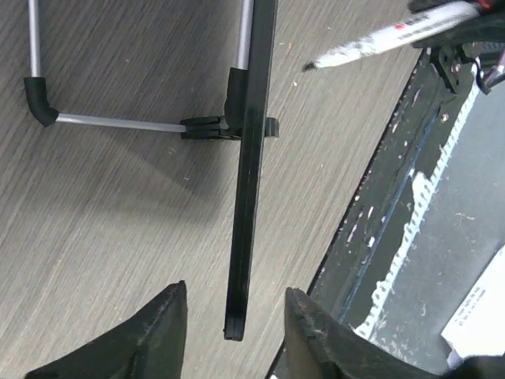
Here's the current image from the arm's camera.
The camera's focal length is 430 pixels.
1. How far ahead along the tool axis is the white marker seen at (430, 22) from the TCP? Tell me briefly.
Approximately 12 cm.
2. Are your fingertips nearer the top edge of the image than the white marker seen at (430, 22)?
No.
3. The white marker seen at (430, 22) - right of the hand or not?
yes
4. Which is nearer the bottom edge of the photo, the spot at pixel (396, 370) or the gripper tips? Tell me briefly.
The spot at pixel (396, 370) is nearer the bottom of the photo than the gripper tips.
